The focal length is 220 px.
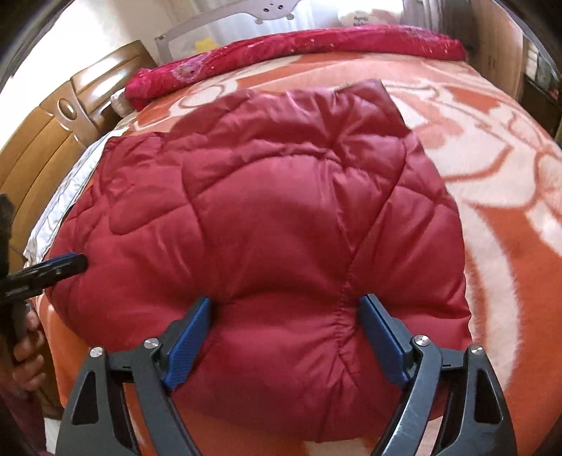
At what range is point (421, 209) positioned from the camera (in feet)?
0.36

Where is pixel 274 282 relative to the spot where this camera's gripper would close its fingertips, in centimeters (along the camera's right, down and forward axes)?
(-0.7, -1.6, -2.5)

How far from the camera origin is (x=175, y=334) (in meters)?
0.07

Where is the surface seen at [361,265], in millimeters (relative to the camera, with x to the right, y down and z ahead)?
(39, 13, 106)

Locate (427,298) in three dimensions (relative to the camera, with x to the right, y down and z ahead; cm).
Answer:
(7.4, 3.1, 9.3)

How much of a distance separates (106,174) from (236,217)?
27.8 cm

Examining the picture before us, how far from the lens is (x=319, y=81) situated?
0.42 metres

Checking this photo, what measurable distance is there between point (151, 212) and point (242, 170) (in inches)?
2.66

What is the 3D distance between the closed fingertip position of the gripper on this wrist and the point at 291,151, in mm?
96

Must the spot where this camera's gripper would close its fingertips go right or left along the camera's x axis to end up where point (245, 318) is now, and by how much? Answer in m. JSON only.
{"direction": "left", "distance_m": 0.021}

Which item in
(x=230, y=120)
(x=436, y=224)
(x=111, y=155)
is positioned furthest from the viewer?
(x=111, y=155)

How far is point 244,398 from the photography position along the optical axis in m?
0.08

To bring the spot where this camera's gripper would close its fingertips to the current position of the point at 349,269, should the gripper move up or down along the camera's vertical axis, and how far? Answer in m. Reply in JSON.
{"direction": "up", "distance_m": 0.022}

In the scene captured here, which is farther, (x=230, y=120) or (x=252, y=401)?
(x=230, y=120)

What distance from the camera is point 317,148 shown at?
0.14m

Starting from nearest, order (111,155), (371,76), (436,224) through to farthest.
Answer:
(436,224) → (111,155) → (371,76)

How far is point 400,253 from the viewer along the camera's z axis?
10.3cm

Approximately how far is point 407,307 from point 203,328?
0.10 meters

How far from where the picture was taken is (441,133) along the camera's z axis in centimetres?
24.4

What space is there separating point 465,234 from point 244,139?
21.8 centimetres

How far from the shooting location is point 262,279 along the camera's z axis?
105mm

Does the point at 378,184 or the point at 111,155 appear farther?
the point at 111,155

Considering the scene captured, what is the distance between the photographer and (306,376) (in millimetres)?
81

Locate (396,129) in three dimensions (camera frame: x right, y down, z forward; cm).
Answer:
(9.3, -9.3, 14.8)

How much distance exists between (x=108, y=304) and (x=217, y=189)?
0.10 metres

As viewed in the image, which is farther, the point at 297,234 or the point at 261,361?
the point at 297,234

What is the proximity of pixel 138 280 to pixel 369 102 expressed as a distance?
0.23 metres
